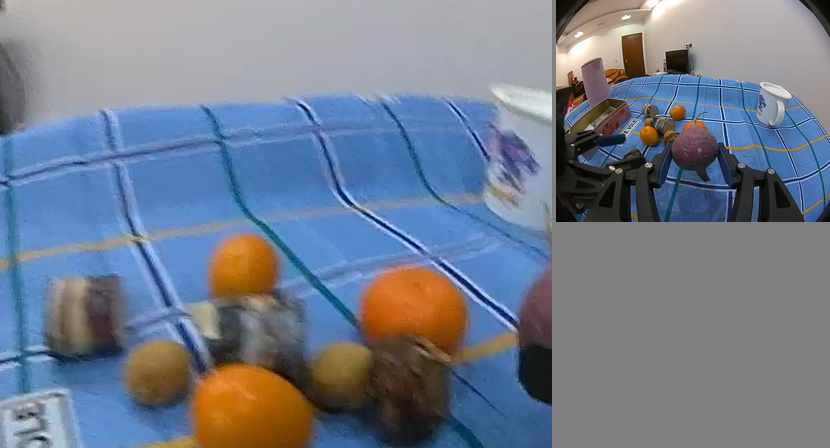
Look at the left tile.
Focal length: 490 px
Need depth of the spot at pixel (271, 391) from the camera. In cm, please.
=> About 14.9 cm
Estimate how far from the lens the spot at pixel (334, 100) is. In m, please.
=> About 0.409 m
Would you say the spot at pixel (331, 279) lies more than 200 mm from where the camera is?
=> Yep
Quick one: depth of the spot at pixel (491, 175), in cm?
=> About 35.7 cm
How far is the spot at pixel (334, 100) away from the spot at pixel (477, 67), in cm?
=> About 92.8 cm
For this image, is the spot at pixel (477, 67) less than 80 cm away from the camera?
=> Nope
